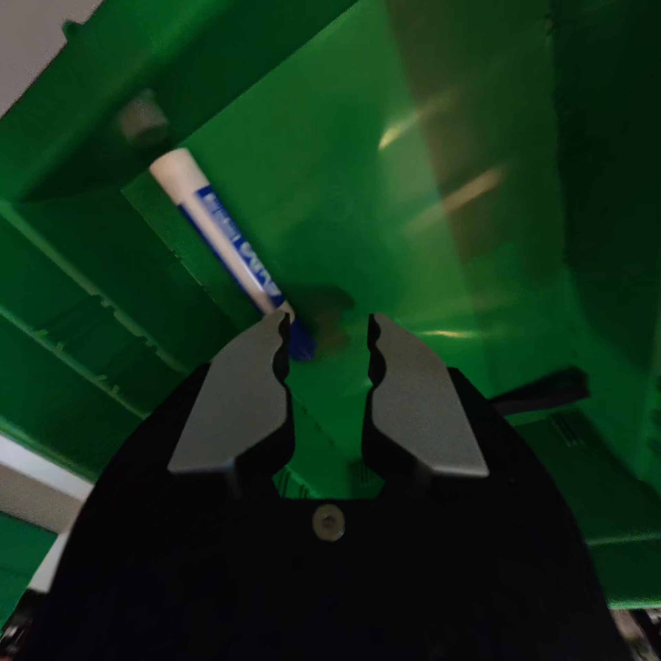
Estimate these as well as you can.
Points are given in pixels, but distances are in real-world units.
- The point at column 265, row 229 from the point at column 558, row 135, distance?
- around 13.4 centimeters
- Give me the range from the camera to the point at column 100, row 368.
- around 10.7 centimeters
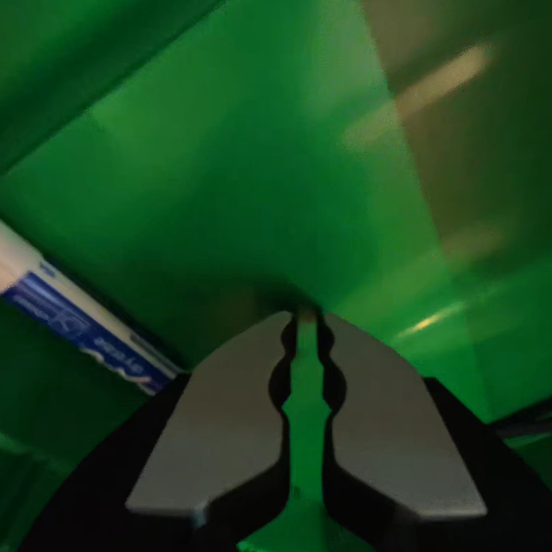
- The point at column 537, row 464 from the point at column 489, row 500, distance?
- around 19.8 centimeters
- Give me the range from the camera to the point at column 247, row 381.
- around 9.2 centimeters
